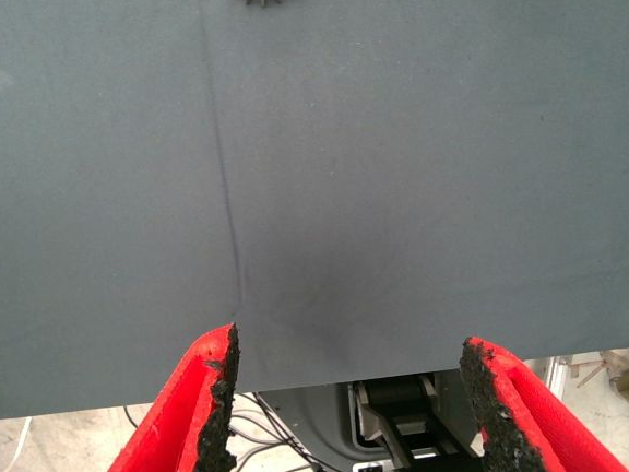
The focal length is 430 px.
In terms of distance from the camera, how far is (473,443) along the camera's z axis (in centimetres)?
78.8

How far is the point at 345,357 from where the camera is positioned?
0.331 m

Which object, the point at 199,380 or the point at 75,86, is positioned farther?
the point at 75,86

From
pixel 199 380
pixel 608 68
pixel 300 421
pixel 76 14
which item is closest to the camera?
pixel 199 380

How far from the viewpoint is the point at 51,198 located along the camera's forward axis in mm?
289

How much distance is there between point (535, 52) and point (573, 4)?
0.037 m

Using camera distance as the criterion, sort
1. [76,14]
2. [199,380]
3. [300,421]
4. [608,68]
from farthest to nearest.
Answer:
1. [300,421]
2. [608,68]
3. [76,14]
4. [199,380]

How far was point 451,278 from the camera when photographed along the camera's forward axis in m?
0.320

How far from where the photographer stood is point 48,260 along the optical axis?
0.299 metres

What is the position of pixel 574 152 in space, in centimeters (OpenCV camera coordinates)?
(18.4, -5.9, 30.2)

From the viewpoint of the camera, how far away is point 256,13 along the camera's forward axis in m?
0.268

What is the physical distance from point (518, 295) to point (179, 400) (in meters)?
0.312

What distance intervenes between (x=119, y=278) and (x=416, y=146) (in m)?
0.230

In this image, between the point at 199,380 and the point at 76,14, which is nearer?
the point at 199,380

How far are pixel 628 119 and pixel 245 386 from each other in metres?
0.340

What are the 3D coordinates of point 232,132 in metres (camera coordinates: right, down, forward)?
(-0.055, -0.068, 0.284)

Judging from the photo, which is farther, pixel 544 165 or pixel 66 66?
pixel 544 165

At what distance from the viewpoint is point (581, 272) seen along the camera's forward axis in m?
0.325

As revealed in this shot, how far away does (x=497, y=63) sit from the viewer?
28.4 cm

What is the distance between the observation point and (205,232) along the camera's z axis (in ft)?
0.985

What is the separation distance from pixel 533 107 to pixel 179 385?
0.988 ft

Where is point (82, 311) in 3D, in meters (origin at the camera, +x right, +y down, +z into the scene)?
(-0.171, 0.056, 0.310)

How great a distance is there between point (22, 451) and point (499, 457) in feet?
5.193
